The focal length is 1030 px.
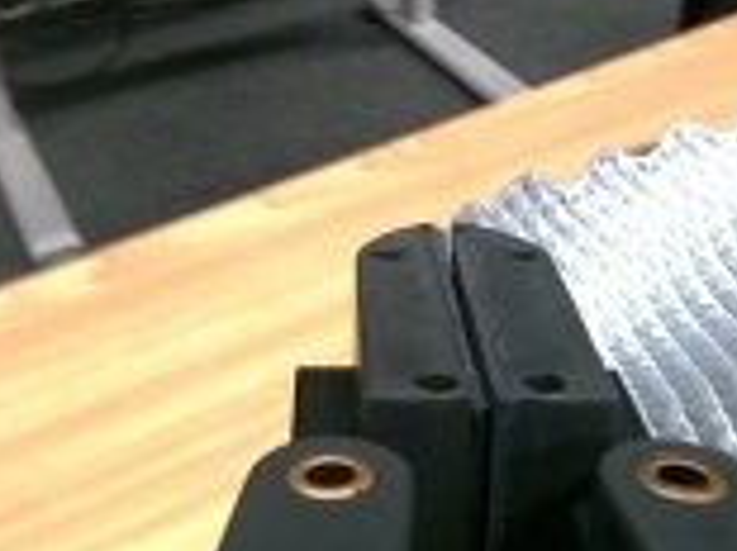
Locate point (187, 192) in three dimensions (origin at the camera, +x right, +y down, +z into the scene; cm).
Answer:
(-26.1, -12.1, 147.9)

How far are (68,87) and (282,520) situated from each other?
1739 mm

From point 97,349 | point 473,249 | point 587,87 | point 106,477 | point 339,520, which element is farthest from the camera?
point 587,87

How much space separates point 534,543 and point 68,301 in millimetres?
308

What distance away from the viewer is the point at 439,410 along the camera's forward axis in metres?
0.082

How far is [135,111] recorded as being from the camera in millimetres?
1641

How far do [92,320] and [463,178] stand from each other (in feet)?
0.518

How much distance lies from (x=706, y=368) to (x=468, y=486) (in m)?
0.062

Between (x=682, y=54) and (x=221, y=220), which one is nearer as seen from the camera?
(x=221, y=220)

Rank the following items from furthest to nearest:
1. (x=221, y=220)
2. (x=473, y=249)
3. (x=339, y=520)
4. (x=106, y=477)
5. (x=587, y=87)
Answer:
(x=587, y=87), (x=221, y=220), (x=106, y=477), (x=473, y=249), (x=339, y=520)

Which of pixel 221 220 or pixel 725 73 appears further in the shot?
pixel 725 73

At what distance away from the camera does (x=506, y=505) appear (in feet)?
0.271

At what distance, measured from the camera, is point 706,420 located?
0.409 ft

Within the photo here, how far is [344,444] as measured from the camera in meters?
0.077

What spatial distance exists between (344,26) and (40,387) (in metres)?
1.593

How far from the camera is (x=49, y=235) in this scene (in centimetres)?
135.3

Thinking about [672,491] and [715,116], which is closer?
[672,491]

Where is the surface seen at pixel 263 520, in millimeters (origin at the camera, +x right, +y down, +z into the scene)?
(-7, 16, 68)

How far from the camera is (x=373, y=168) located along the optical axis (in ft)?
1.393

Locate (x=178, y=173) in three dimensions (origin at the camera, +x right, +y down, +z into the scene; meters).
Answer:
(-0.281, -0.151, 1.513)

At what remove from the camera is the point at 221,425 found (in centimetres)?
32.2

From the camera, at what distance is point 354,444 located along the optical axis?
0.252 ft

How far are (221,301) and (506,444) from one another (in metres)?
0.291
